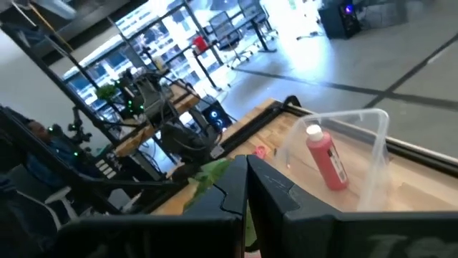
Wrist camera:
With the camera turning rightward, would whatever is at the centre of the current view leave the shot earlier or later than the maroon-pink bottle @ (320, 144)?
Earlier.
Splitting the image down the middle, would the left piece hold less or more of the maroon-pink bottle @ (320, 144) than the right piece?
Less.
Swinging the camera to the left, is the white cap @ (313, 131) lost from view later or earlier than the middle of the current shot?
Earlier.
